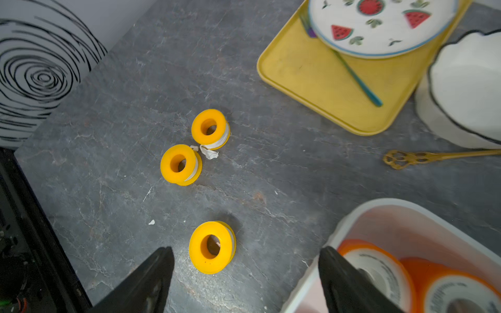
fingertip-to-yellow spool at pixel column 209, row 263 distance: 6.0 inches.
the yellow-flanged spool at pixel column 176, row 175 left or right of hand: Left.
jaw tips to the yellow-flanged spool at pixel column 176, row 175 forward along the gripper's pointing direction: 6.3 inches.
distance from camera to the gold fork: 9.1 inches.
L/R of the gold fork w.r.t. gripper: Right.
